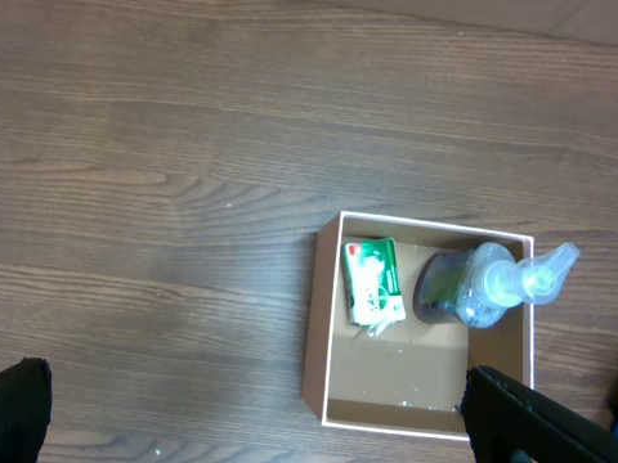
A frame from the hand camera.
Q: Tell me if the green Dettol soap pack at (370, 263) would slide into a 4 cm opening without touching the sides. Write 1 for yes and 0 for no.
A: 0
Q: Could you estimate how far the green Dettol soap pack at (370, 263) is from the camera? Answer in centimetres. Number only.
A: 44.6
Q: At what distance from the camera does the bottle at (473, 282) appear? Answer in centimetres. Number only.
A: 37.1
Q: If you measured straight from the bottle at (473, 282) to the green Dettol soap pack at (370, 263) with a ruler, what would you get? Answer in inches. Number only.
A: 4.2
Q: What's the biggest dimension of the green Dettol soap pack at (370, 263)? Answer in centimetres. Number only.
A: 10.4
